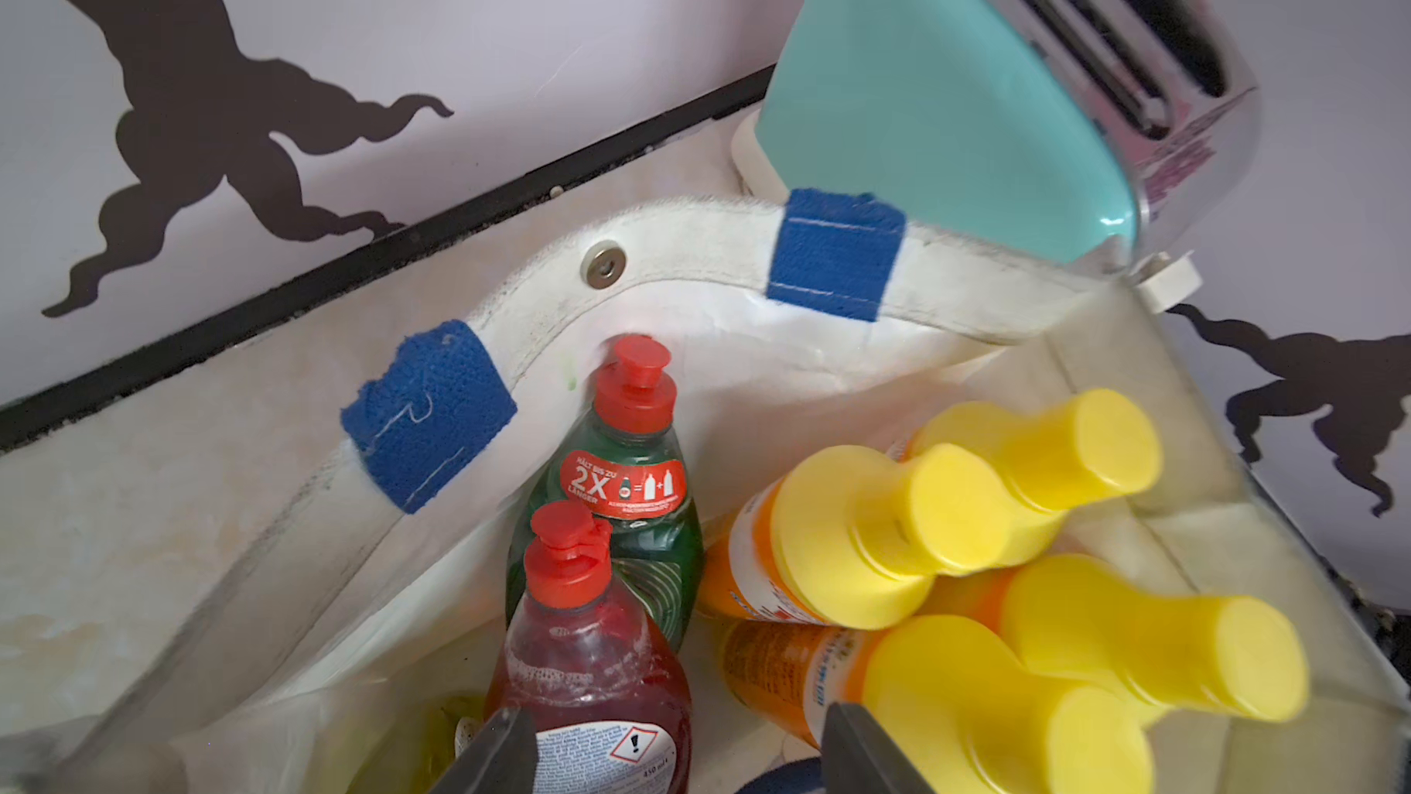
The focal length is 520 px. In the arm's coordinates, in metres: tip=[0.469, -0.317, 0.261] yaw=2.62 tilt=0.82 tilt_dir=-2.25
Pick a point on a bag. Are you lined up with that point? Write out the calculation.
Bag: at (831, 317)
Where the gripper would land if it went straight down: (624, 688)
Offset right in the picture ~ 0.064 m
Offset up in the picture ~ 0.116 m
Picture right, in the arm's axes = (cos(yaw), sin(yaw)) = (cos(2.62), sin(2.62)) = (-0.867, 0.498)
Picture up, in the arm's axes = (-sin(yaw), cos(yaw)) = (-0.498, -0.867)
Move = offset right * picture right + offset up * picture up = 0.064 * (-0.867, 0.498) + 0.116 * (-0.498, -0.867) = (-0.113, -0.069) m
New position = tip + move = (0.469, -0.317) + (-0.113, -0.069) = (0.356, -0.386) m
Length of the move = sqrt((-0.113)**2 + (-0.069)**2) = 0.132 m
Lined up (within 0.02 m)? 0.132 >= 0.02, so no
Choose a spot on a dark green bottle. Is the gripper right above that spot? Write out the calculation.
Dark green bottle: at (614, 466)
Where the gripper would land if it went straight down: (624, 688)
Offset right in the picture ~ -0.008 m
Offset up in the picture ~ 0.075 m
Picture right, in the arm's axes = (cos(yaw), sin(yaw)) = (cos(2.62), sin(2.62)) = (-0.867, 0.498)
Picture up, in the arm's axes = (-sin(yaw), cos(yaw)) = (-0.498, -0.867)
Move = offset right * picture right + offset up * picture up = -0.008 * (-0.867, 0.498) + 0.075 * (-0.498, -0.867) = (-0.030, -0.069) m
New position = tip + move = (0.469, -0.317) + (-0.030, -0.069) = (0.439, -0.386) m
Length of the move = sqrt((-0.030)**2 + (-0.069)**2) = 0.075 m
Lined up (within 0.02 m)? 0.075 >= 0.02, so no
